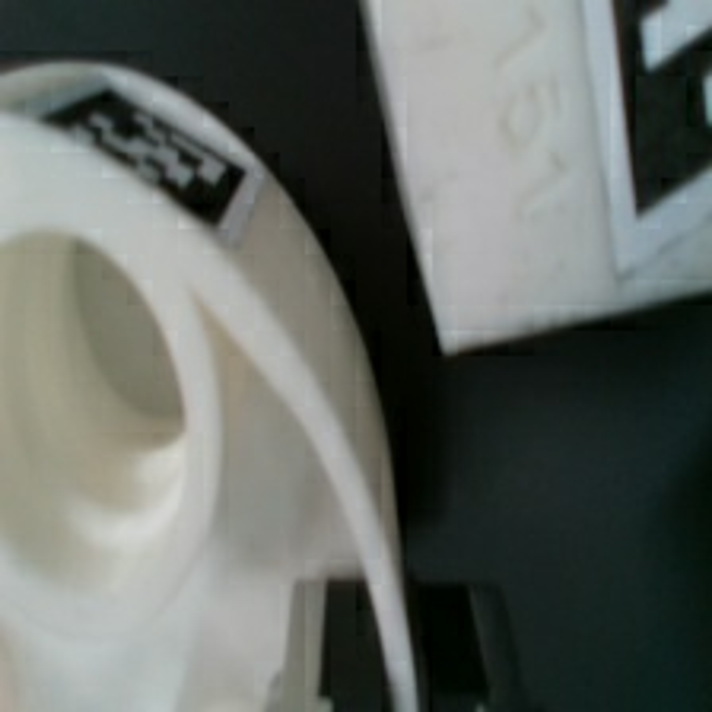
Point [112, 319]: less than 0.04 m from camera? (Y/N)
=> N
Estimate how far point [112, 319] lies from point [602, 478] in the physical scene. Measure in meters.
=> Best guess: 0.086 m.
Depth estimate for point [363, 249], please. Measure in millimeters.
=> Roughly 84 mm from the viewpoint.
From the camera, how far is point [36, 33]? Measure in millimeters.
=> Roughly 76 mm.
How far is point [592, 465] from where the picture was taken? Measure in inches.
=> Maybe 3.7 in.
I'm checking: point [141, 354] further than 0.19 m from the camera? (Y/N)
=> N
